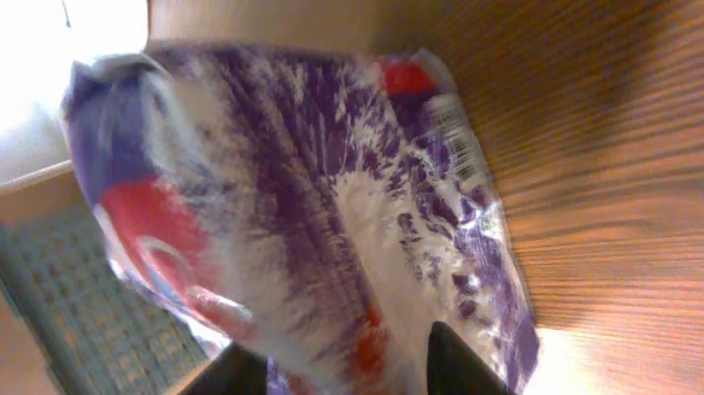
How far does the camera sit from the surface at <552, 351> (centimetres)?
16.1 centimetres.

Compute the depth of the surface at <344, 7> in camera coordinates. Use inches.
6.8 inches.

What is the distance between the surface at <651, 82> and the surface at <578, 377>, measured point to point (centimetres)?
11.6 centimetres.

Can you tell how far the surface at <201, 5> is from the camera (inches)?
11.1 inches.

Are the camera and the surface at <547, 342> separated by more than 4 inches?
Yes.

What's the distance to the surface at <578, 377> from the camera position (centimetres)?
15.7 centimetres.

